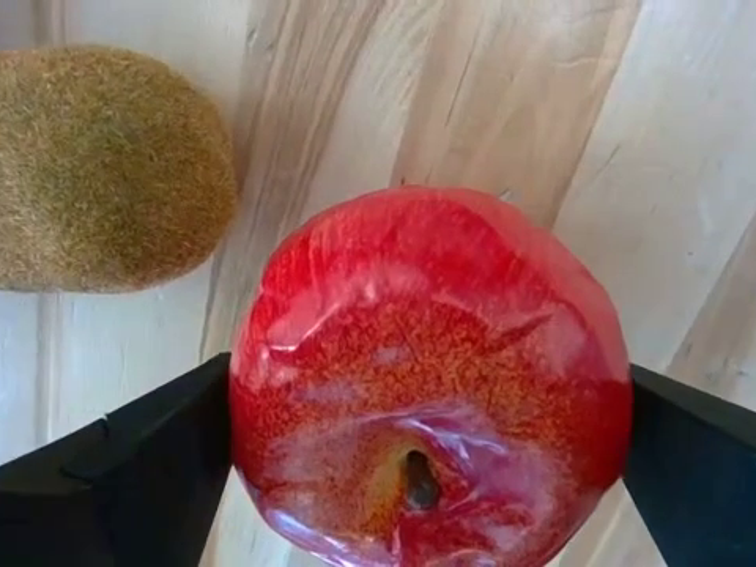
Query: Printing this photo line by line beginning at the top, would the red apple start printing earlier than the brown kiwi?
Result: No.
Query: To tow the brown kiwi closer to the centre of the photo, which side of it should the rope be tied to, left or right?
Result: Right.
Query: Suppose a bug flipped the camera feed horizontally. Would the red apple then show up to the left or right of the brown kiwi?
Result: Left.
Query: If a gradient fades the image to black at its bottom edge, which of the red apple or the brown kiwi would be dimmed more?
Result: The red apple.
